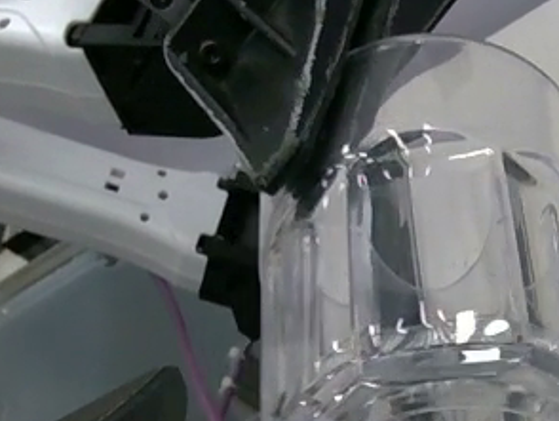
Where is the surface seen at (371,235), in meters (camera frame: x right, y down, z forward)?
(0.016, 0.004, 0.130)

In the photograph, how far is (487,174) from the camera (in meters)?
0.133

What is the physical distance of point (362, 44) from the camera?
178mm

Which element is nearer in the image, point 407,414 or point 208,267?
point 407,414

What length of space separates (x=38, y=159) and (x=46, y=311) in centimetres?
44.8

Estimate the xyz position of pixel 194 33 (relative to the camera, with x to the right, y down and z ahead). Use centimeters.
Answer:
(-1.9, -4.1, 18.5)

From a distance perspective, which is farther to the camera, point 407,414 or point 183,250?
point 183,250

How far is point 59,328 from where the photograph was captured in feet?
2.766

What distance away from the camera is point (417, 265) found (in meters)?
0.122

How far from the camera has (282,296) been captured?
5.52 inches

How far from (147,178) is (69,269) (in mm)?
462

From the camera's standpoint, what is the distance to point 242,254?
0.465 m

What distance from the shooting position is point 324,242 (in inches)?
5.42

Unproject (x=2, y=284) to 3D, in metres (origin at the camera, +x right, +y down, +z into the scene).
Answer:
(-0.340, 0.095, 0.992)

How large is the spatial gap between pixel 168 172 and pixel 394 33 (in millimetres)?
321

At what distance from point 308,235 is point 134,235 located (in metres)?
0.342

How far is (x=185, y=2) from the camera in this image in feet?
0.694

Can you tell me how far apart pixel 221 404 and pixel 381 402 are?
0.514 meters

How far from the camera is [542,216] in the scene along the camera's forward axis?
12.9cm
